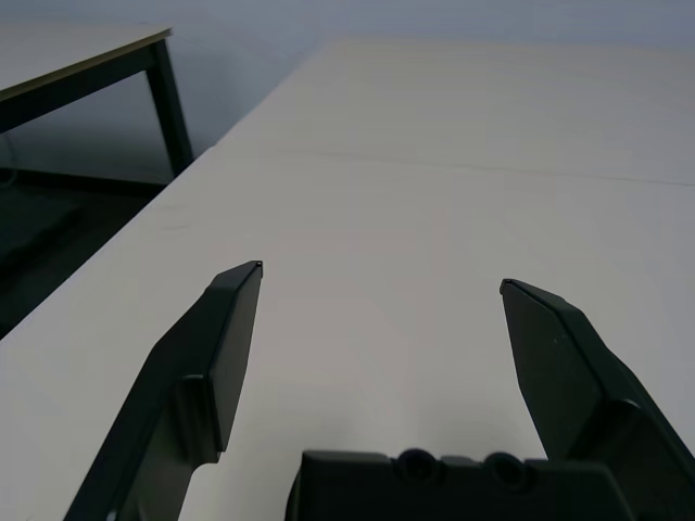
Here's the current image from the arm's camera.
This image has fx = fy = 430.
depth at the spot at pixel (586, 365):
8 cm
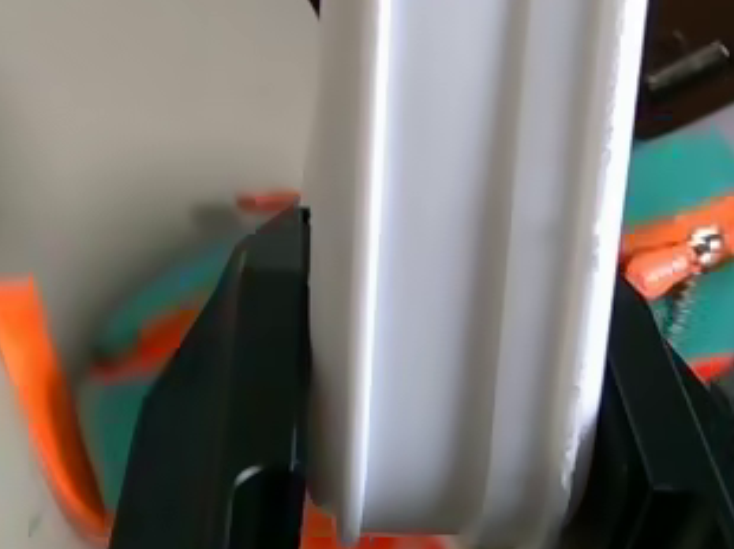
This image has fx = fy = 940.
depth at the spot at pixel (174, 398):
9 cm
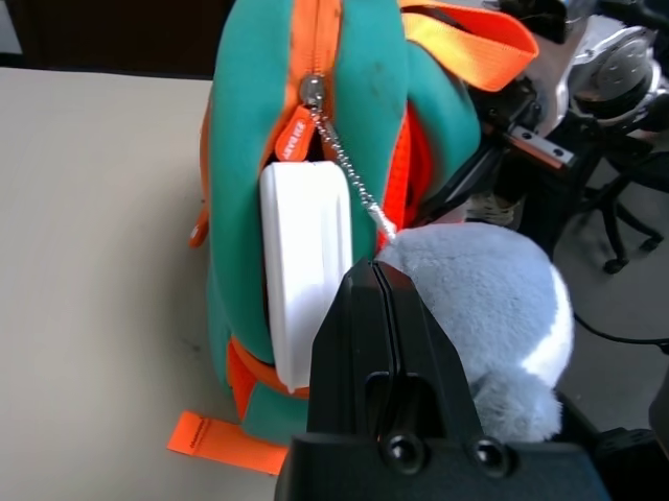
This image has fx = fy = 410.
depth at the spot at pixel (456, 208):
26 cm
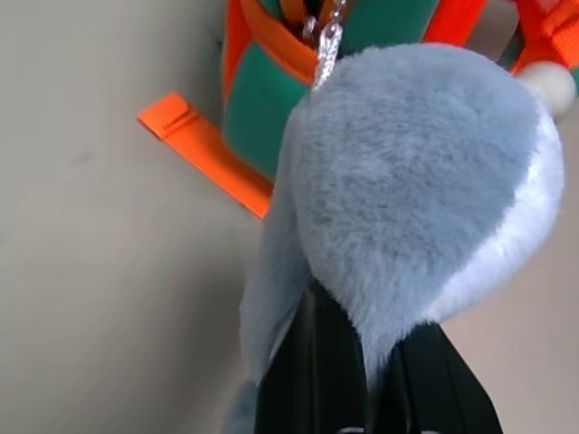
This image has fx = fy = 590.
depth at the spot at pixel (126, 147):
32 cm
